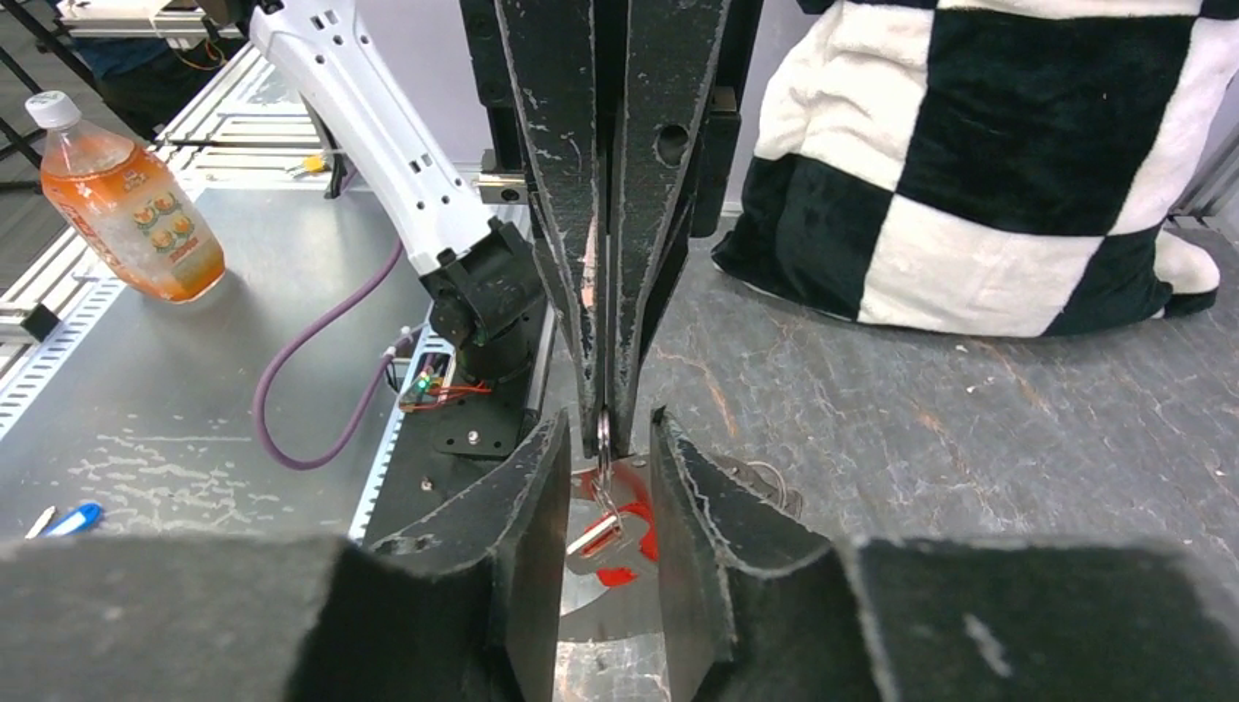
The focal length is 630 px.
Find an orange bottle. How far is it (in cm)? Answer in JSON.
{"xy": [114, 190], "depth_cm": 54.2}
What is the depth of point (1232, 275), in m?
0.635
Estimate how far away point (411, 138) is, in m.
0.434
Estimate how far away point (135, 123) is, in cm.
135.2
